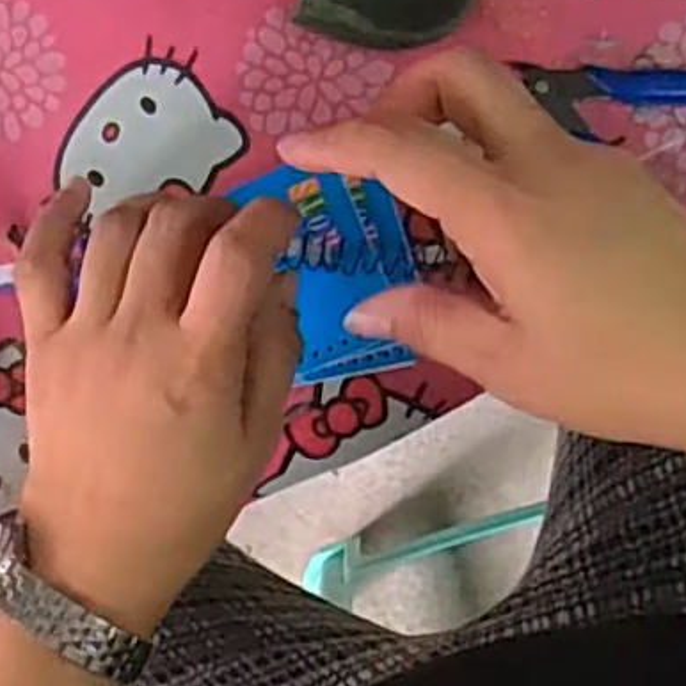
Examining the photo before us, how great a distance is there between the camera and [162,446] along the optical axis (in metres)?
0.304

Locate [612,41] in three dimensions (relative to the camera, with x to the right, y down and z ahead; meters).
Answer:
(0.109, -0.122, 0.410)

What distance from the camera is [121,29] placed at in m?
0.434

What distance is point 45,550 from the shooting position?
315mm

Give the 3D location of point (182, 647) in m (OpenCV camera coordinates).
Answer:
(-0.077, 0.146, 0.494)

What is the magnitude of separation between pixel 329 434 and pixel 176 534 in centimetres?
12.0

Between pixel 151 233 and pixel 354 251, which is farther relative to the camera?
pixel 354 251

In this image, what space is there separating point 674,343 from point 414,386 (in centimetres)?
16.6

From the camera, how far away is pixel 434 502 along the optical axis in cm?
112.6

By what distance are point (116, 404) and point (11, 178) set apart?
0.588 ft

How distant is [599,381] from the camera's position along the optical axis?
27.3 cm

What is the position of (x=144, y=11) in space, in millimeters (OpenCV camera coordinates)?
(-86, -144, 433)

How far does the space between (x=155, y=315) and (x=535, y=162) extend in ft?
0.396

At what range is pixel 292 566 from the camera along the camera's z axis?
44.53 inches

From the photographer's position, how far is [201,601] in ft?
1.695

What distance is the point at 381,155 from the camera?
0.911ft

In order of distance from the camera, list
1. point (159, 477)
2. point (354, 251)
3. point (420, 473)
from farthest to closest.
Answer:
point (420, 473)
point (354, 251)
point (159, 477)

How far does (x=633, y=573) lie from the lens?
17.44 inches

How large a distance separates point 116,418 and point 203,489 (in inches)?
1.36

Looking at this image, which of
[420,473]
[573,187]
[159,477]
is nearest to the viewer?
[573,187]

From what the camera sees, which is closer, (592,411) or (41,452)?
(592,411)

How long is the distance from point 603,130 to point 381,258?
0.340 ft

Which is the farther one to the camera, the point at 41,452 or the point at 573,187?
the point at 41,452
